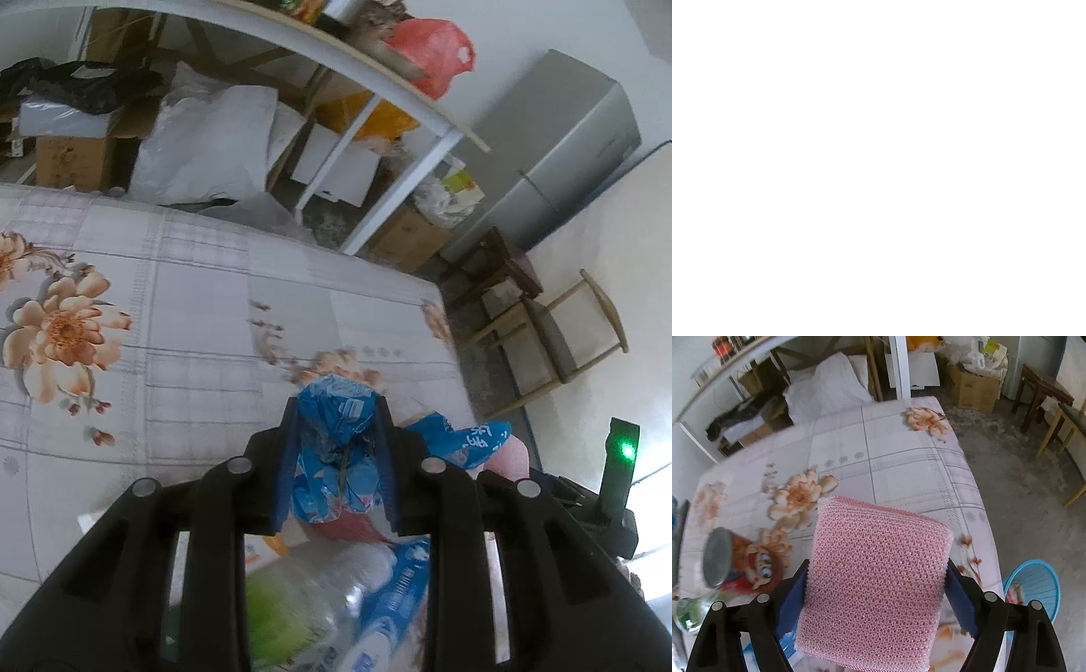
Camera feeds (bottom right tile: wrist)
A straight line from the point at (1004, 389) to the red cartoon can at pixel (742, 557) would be 1822 millimeters long.
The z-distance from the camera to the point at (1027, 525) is 614 millimeters.
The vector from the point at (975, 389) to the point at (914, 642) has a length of 1312 millimeters.
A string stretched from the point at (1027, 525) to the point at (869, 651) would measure 869 millimeters.
